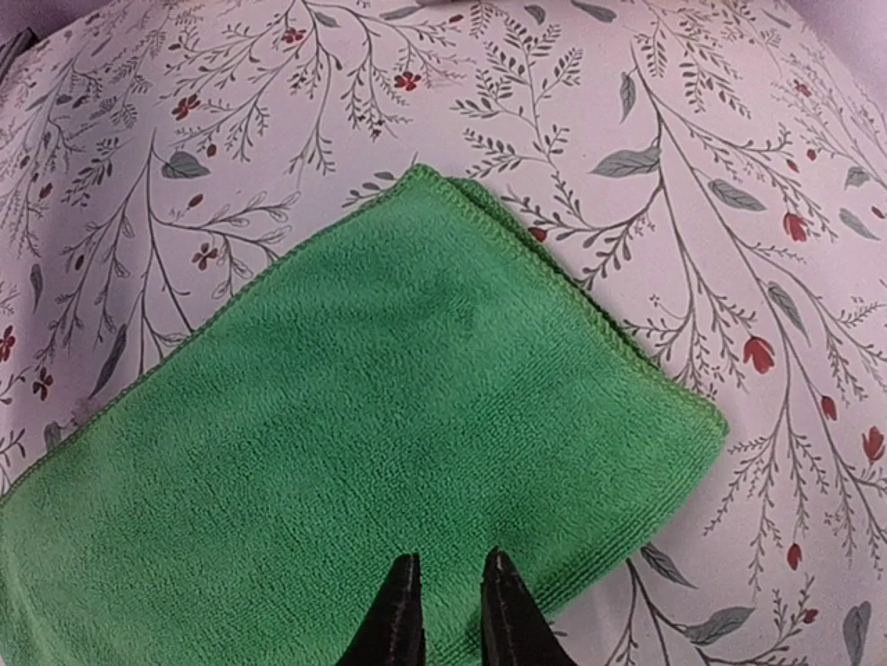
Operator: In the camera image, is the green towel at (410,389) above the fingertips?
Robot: Yes.
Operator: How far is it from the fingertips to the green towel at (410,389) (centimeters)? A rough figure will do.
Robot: ~6 cm.
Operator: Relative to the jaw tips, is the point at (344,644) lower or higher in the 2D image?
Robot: Lower.
